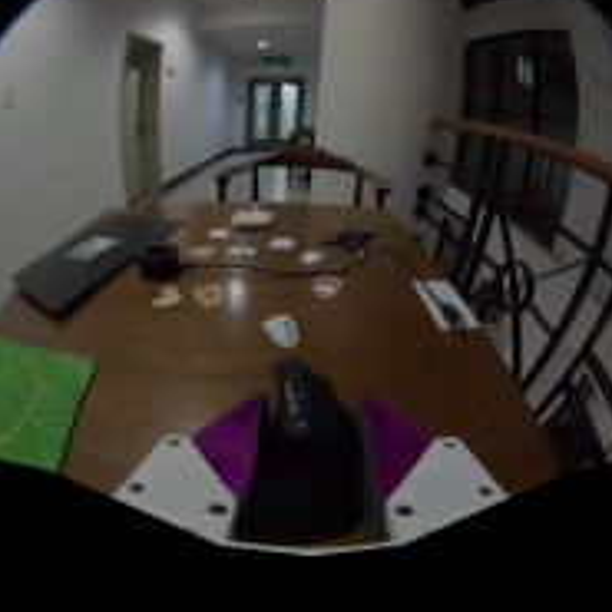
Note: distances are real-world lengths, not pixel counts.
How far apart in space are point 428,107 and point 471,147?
356.3 centimetres

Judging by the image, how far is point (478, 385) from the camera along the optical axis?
22.7cm

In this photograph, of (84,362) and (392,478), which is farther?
(84,362)

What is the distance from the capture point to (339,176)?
1.509 meters

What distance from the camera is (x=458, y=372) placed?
0.241 metres

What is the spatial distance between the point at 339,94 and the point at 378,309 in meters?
1.415

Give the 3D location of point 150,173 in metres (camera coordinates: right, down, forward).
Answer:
(-1.925, -1.600, 2.909)

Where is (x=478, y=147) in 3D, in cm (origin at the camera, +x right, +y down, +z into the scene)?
(267.0, -243.7, 338.7)

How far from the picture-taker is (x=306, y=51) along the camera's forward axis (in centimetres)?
422.4

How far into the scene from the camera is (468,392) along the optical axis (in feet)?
0.728

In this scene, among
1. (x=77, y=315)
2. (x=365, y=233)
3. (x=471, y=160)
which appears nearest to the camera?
(x=77, y=315)

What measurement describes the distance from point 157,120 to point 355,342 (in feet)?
11.829

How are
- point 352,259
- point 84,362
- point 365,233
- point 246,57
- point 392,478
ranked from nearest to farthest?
point 392,478 → point 84,362 → point 352,259 → point 365,233 → point 246,57

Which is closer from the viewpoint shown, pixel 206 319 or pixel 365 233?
pixel 206 319

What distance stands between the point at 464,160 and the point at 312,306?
15.967 ft

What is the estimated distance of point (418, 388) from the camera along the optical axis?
227 millimetres

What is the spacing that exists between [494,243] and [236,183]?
3.323 metres

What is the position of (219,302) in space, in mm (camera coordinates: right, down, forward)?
(-94, -3, 309)

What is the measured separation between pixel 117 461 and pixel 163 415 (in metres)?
0.057

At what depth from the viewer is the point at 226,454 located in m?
0.094

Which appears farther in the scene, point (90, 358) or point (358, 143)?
point (358, 143)

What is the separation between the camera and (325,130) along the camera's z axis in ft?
4.571

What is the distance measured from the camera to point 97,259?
351 mm
